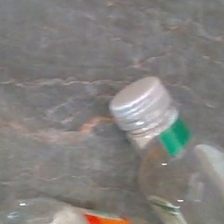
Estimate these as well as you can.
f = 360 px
Which one is less deep in the scene, point (77,125) or point (213,107)?
=> point (77,125)
What's the depth to point (184,26), in mm?
=> 322
How long would a straight line from point (209,208) to point (123,73) be, in mm?
=> 117
Work out how far point (209,208) is from the camera's viewpoint. (Unit: mm)
=> 263
How far is point (186,168) from me, looking through this camera, in mm?
=> 252
